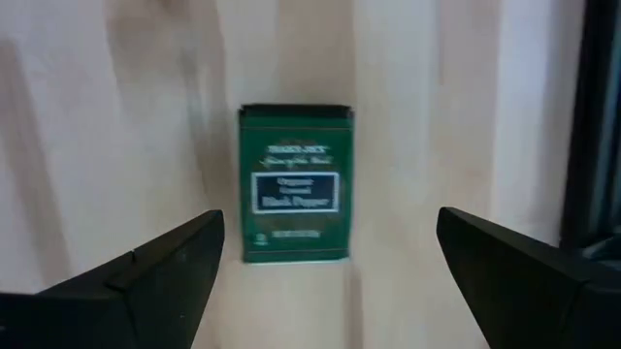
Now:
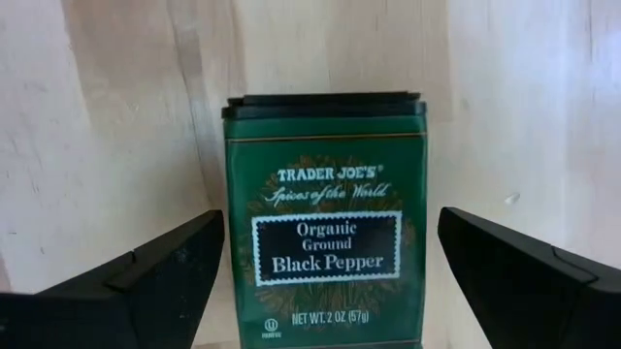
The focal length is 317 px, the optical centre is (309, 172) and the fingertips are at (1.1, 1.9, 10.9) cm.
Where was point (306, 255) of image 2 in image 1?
[283, 196]
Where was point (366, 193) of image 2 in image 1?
[318, 161]
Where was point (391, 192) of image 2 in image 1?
[333, 161]
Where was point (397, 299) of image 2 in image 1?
[335, 224]
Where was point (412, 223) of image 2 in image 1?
[344, 180]
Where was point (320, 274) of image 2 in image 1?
[291, 208]
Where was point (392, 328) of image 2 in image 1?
[332, 241]
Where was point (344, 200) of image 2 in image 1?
[306, 164]
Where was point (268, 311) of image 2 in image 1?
[259, 228]
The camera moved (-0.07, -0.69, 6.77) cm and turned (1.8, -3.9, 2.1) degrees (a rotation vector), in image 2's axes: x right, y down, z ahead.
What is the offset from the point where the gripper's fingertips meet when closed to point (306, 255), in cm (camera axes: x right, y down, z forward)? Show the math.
In image 1: (283, 196)
Lens distortion: small
Without the rotation = (283, 196) rotated by (-1.8, 3.9, -2.1) degrees = (306, 206)
Disparity in y = 206 − 255 = -49 px
Pixels from centre = 206 − 172 = 34 px
Depth = (focal length × move down − pixels from centre × move ahead) ÷ disparity = (317 × (-0.69) − 34 × 6.77) ÷ (-49) = (-218.73 − 230.18) ÷ (-49) = -448.91 ÷ (-49) = 9.2 cm
Right of the camera = (x − centre x) × depth ÷ focal length = (306 − 309) × 9.2 ÷ 317 = -0.1 cm
Down from the camera = (y − centre y) × depth ÷ focal length = (255 − 172) × 9.2 ÷ 317 = 2.4 cm
From the fingertips = (right, down, depth) − fingertips = (-0.1, 2.4, 9.2) − (1.1, 1.9, 10.9) = (-1.2, 0.5, -1.7) cm
Would closing now pinch that exact spot? yes
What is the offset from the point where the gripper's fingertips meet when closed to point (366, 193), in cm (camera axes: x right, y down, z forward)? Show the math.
In image 1: (318, 161)
Lens distortion: small
Without the rotation = (318, 161) rotated by (-1.8, 3.9, -2.1) degrees = (339, 170)
Disparity in x = 339 − 366 = -27 px
Pixels from centre = 339 − 309 = 30 px
Depth = (focal length × move right − pixels from centre × move ahead) ÷ disparity = (317 × (-0.07) − 30 × 6.77) ÷ (-27) = (-22.19 − 203.1) ÷ (-27) = -225.29 ÷ (-27) = 8.3 cm
Right of the camera = (x − centre x) × depth ÷ focal length = (366 − 309) × 8.3 ÷ 317 = 1.5 cm
Down from the camera = (y − centre y) × depth ÷ focal length = (193 − 172) × 8.3 ÷ 317 = 0.5 cm
From the fingertips = (right, down, depth) − fingertips = (1.5, 0.5, 8.3) − (1.1, 1.9, 10.9) = (0.4, -1.4, -2.6) cm
Would closing now pinch that exact spot? no
